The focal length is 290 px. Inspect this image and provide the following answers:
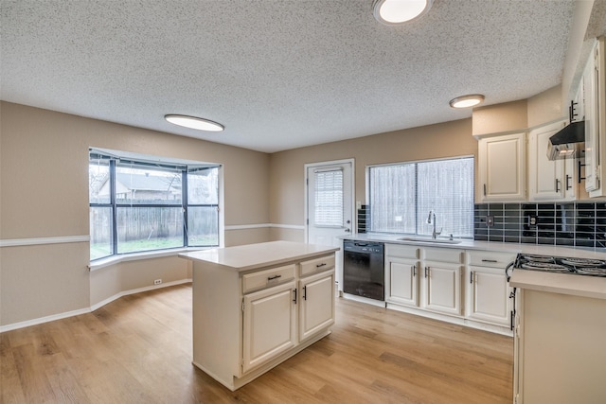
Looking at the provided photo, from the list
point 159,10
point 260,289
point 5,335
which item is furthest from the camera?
point 5,335

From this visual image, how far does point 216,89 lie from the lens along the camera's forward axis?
9.05ft

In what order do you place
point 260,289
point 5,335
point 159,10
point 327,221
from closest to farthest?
point 159,10 → point 260,289 → point 5,335 → point 327,221

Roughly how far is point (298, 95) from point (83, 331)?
131 inches

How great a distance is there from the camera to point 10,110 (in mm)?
3059

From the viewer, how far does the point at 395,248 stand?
3.63 metres

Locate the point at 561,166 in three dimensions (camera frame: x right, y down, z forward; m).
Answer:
(2.39, -0.33, 2.65)

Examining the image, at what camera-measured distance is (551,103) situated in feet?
8.99

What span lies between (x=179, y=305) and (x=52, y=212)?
1.83m

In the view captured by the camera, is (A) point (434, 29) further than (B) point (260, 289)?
No

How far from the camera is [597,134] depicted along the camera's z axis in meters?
1.44

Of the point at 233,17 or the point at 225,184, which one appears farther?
the point at 225,184

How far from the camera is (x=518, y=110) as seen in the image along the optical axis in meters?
3.02

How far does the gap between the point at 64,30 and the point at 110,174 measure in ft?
9.36

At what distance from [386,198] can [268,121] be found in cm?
208

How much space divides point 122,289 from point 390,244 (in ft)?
12.7

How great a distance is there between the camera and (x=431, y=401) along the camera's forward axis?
196 centimetres

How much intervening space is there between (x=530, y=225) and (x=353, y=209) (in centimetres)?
224

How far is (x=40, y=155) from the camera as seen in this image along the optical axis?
324cm

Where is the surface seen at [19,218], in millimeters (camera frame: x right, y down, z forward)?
(-3071, 174, 3111)

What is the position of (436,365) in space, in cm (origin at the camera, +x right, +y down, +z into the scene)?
(111, 137, 240)

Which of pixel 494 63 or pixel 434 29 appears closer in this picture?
pixel 434 29

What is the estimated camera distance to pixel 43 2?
1.58m
